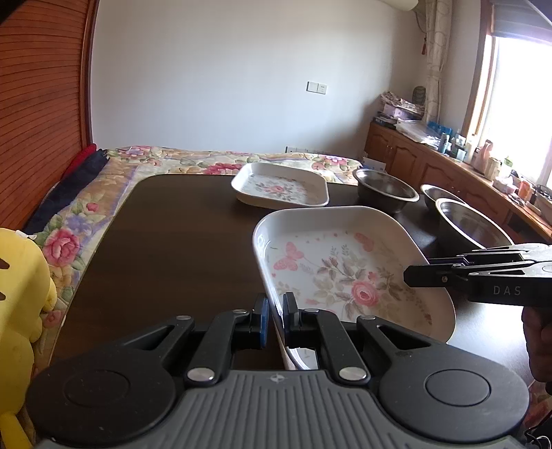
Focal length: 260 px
Depth check: which is nearer the camera, the surface at (458, 180) or the surface at (360, 230)?
The surface at (360, 230).

Of the surface at (333, 78) and the surface at (489, 331), which one is farther from the camera?
The surface at (333, 78).

Could you estimate how far the surface at (238, 41) is from the camera?
1468 millimeters.

Need depth of the surface at (240, 273) from the camera.
247 millimeters.

What is the true 3D distance from the surface at (360, 230) to the surface at (333, 78)?
2071 millimeters.

please estimate depth for the surface at (424, 252)
335 millimeters.

